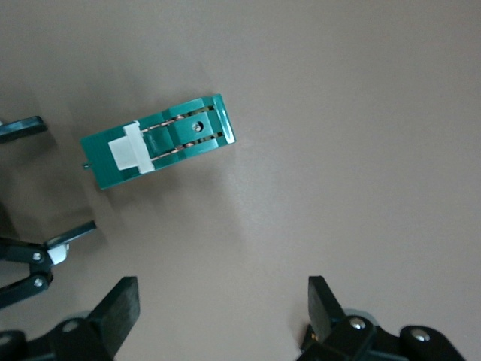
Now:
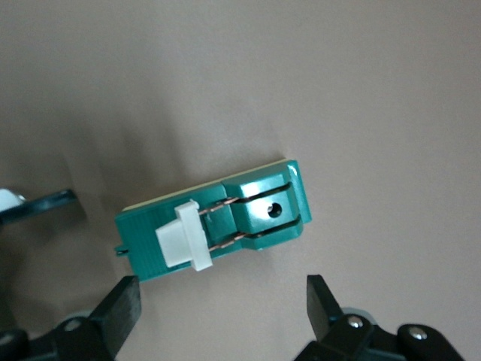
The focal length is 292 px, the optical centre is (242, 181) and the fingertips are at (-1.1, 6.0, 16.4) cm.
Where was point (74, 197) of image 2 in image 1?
[44, 125]
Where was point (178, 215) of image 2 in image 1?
[125, 132]
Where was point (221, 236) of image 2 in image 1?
[162, 150]
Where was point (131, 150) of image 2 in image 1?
[92, 90]
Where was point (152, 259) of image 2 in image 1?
[110, 169]
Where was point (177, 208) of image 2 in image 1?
[124, 127]
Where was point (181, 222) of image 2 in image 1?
[127, 136]
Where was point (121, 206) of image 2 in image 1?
[85, 134]
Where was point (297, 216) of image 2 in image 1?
[218, 133]
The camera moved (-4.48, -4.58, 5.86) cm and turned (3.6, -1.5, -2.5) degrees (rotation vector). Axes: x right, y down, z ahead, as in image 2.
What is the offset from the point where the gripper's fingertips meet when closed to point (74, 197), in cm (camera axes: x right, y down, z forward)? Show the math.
Match in image 1: (44, 125)
Lens distortion: small
Without the rotation = (44, 125) rotated by (-3.6, 1.5, 2.5) degrees = (59, 136)
Shift in y = 136 - 197 = -61 px
Pixels from centre = 136 - 181 = -45 px
Depth = (focal length * move down - pixels from centre * move ahead) / shift = (292 * (-4.58) - (-45) * 5.86) / (-61) = (-1337.36 - (-263.7)) / (-61) = -1073.66 / (-61) = 17.6 cm
Right of the camera = (x - centre x) * depth / focal length = (74 - 242) * 17.6 / 292 = -10.1 cm
Down from the camera = (y - centre y) * depth / focal length = (197 - 181) * 17.6 / 292 = 1.0 cm
From the fingertips = (right, down, depth) - fingertips = (-10.1, 1.0, 17.6) - (-1.1, 6.0, 16.4) = (-9.0, -5.0, 1.2) cm
Is that point where the fingertips would close? no
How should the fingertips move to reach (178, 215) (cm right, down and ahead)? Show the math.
Match in image 1: (125, 132)
Lens distortion: small
Without the rotation = (125, 132) rotated by (-3.6, 1.5, 2.5) degrees = (137, 146)
Shift in y = 146 - 215 = -69 px
Pixels from centre = 146 - 181 = -35 px
Depth = (focal length * move down - pixels from centre * move ahead) / shift = (292 * (-4.58) - (-35) * 5.86) / (-69) = (-1337.36 - (-205.1)) / (-69) = -1132.26 / (-69) = 16.4 cm
Right of the camera = (x - centre x) * depth / focal length = (178 - 242) * 16.4 / 292 = -3.6 cm
Down from the camera = (y - centre y) * depth / focal length = (215 - 181) * 16.4 / 292 = 1.9 cm
From the fingertips = (right, down, depth) - fingertips = (-3.6, 1.9, 16.4) - (-1.1, 6.0, 16.4) = (-2.5, -4.1, 0.0) cm
Is that point where the fingertips would close? no
